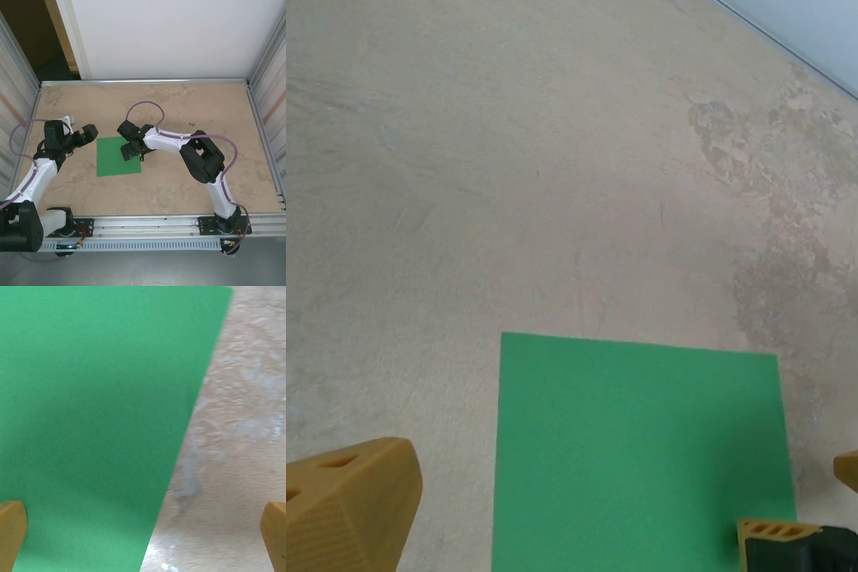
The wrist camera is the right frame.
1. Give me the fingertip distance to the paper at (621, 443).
About 16.0 centimeters.
